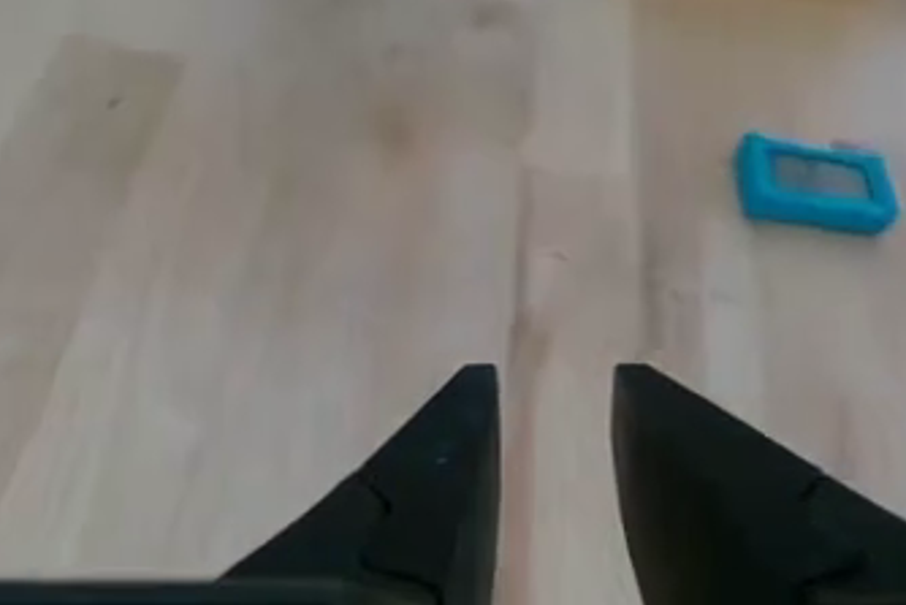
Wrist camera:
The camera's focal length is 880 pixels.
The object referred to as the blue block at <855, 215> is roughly 6.6 centimeters long.
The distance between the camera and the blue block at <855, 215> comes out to 35.3 centimeters.
